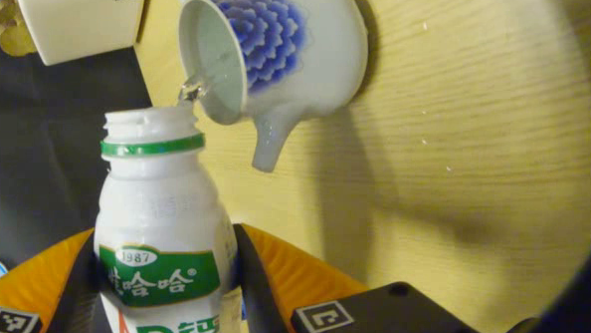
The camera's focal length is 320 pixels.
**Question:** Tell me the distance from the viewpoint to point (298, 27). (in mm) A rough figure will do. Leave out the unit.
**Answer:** 111

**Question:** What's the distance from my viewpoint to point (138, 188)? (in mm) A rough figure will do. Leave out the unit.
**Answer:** 96

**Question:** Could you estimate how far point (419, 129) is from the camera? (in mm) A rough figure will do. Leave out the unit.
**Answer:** 137

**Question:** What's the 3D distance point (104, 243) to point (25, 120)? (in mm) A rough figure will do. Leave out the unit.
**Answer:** 446

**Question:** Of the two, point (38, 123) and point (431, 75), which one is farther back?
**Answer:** point (38, 123)

